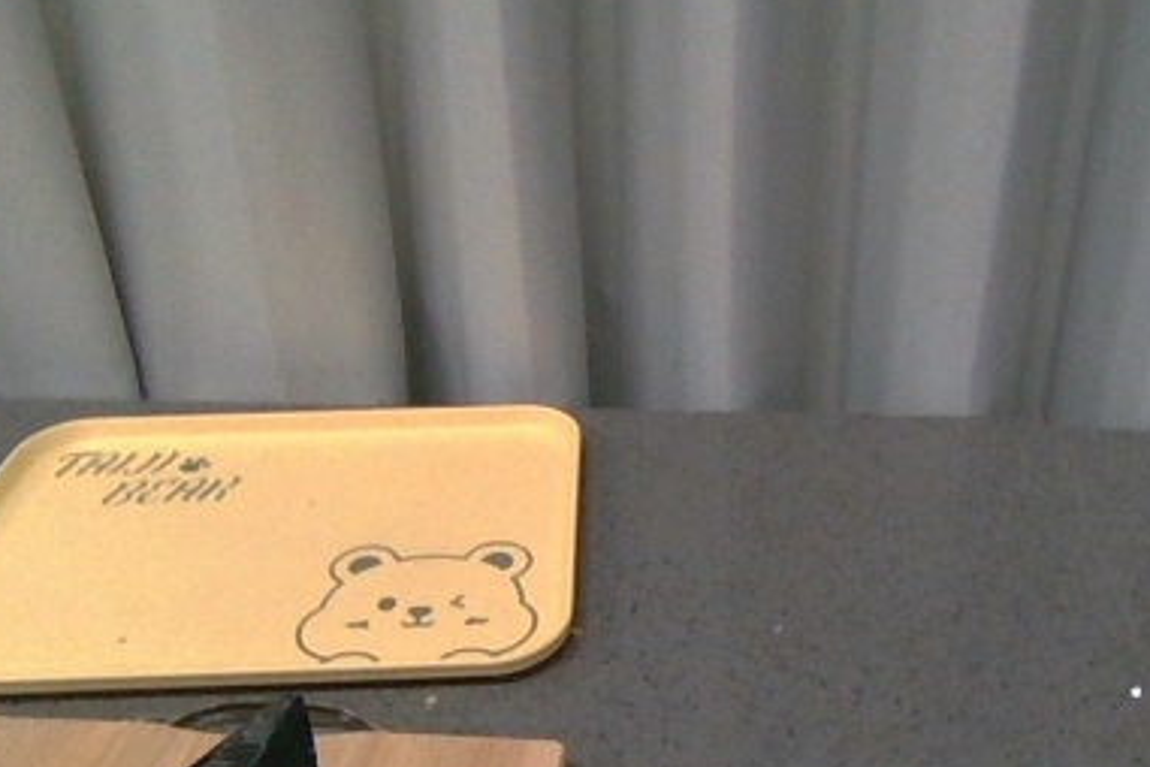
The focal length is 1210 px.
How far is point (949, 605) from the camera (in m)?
0.554
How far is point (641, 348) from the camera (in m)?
0.735
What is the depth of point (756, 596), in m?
0.562
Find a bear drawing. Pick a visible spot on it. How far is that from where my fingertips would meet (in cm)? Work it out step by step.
Where the fingertips would meet: at (778, 728), depth ~ 10.0 cm
Bear drawing: at (396, 608), depth ~ 55.4 cm
Forward = object depth - fingertip depth = 55.4 - 10.0 = 45.4 cm
Right of the fingertips ~ -14.0 cm
Down from the fingertips ~ 4.7 cm
Distance = sqrt(forward**2 + right**2 + down**2) = sqrt(45.4**2 + (-14.0)**2 + 4.7**2) = 47.7 cm
